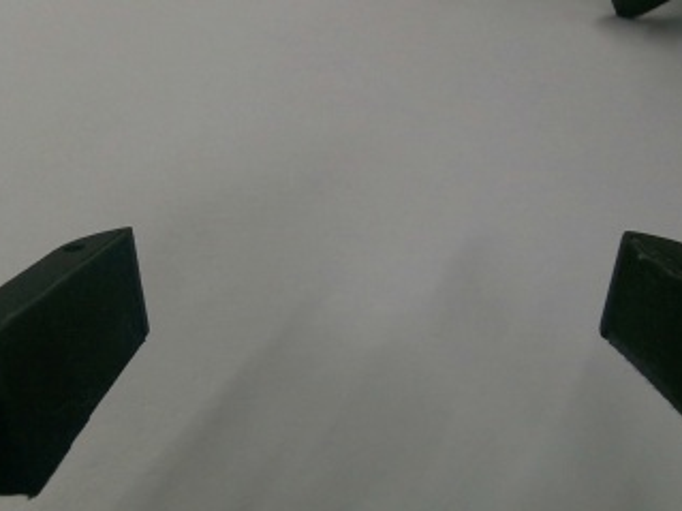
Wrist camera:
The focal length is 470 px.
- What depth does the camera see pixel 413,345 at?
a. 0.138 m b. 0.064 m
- a
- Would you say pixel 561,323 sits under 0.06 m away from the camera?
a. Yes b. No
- b
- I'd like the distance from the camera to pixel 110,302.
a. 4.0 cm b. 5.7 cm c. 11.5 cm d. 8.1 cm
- d
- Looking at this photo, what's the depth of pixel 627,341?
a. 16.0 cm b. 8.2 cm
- b
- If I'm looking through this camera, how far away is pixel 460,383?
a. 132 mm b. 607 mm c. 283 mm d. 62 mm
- a
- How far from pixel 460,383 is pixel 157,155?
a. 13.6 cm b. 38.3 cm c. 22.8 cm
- a
